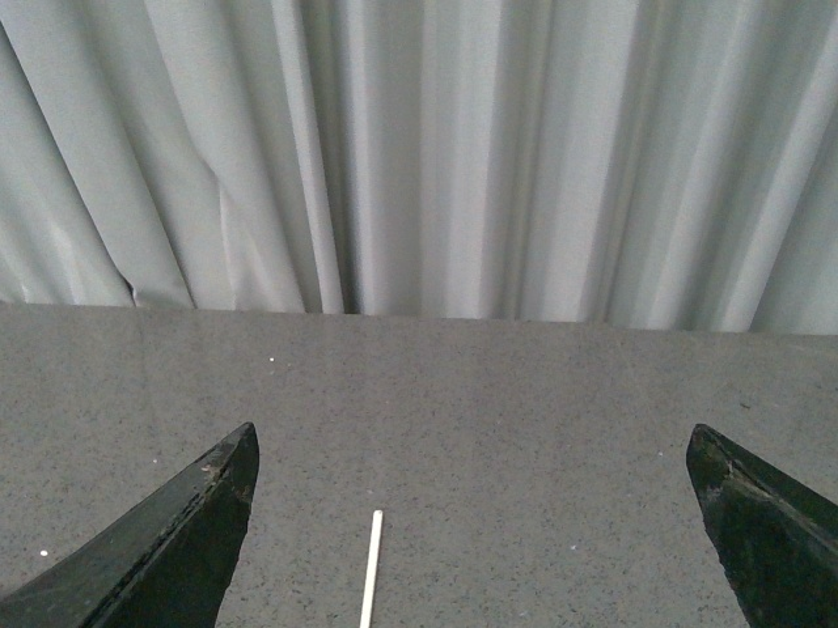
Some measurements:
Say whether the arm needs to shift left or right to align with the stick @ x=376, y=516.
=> It's left for the stick @ x=376, y=516.
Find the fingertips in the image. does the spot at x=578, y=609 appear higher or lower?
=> In the image, the spot at x=578, y=609 appears lower than the fingertips.
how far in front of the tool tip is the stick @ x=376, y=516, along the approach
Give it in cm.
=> 20.4 centimetres along the approach axis.
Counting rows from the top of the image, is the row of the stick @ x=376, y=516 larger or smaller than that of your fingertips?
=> The row number is larger for the stick @ x=376, y=516.
